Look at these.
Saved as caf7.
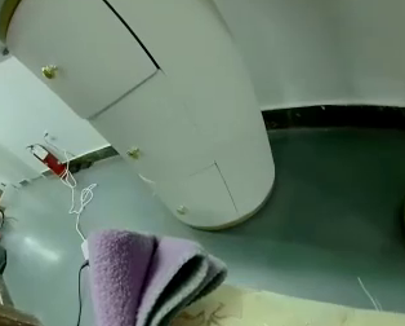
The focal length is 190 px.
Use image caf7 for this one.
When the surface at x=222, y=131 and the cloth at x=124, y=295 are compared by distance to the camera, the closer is the cloth at x=124, y=295.
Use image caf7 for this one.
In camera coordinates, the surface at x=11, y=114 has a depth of 125.0cm.
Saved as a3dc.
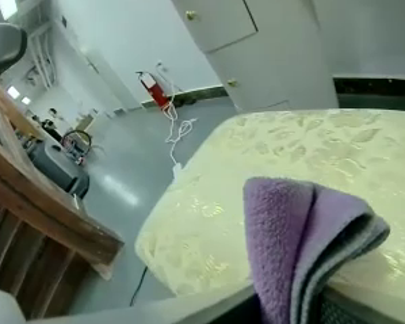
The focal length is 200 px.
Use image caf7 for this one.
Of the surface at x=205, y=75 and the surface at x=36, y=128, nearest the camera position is the surface at x=205, y=75.
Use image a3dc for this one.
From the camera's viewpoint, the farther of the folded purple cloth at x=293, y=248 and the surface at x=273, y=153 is the surface at x=273, y=153.
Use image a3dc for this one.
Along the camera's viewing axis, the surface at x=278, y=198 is 8.6cm out.
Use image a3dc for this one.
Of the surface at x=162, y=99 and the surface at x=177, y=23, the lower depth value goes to the surface at x=177, y=23.
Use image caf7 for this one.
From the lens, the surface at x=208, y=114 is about 38.1cm away.
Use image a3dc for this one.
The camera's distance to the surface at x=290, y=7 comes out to 43.3cm.
